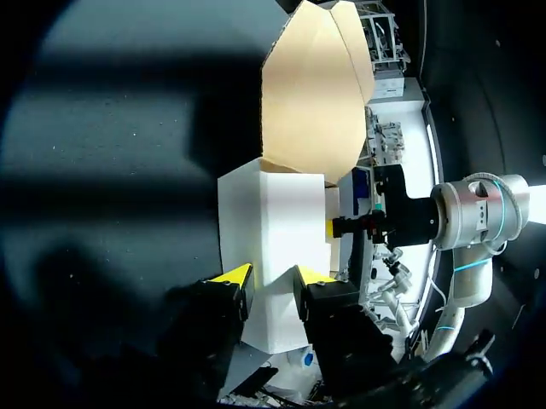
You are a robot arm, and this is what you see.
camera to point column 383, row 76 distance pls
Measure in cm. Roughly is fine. 263 centimetres
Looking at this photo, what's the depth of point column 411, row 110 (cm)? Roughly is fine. 350 centimetres
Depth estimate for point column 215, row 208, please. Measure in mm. 124 millimetres
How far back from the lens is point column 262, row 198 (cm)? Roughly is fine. 10 centimetres
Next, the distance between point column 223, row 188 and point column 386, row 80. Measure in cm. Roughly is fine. 438 centimetres
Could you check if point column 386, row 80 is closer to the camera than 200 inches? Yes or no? Yes
